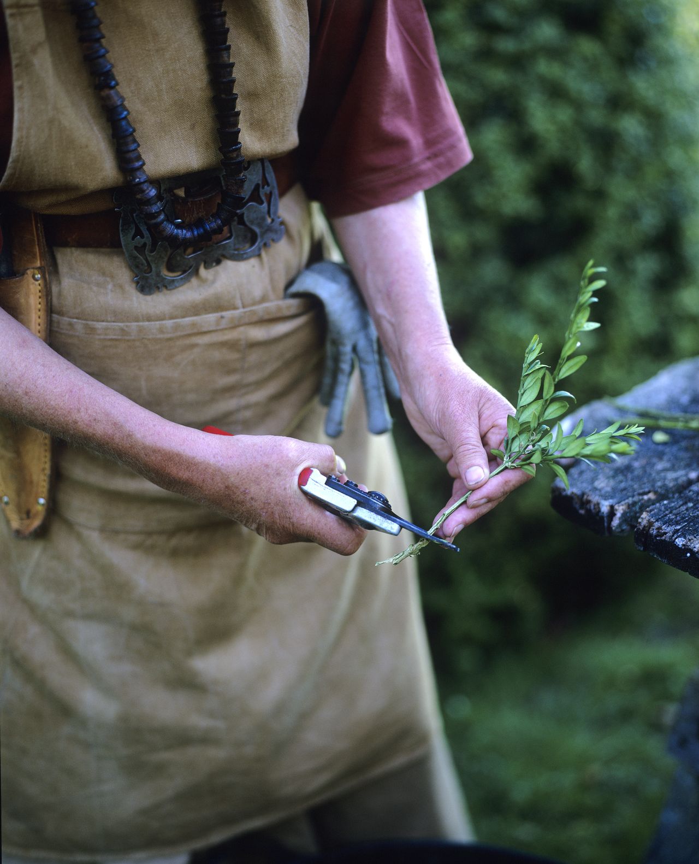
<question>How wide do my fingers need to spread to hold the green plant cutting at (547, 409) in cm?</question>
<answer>roughly 8.0 cm</answer>
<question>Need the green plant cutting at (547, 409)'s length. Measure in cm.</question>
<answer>roughly 22.7 cm</answer>
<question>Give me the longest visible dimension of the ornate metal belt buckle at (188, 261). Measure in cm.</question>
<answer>roughly 11.2 cm</answer>
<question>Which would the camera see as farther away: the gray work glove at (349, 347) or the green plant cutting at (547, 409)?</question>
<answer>the gray work glove</answer>
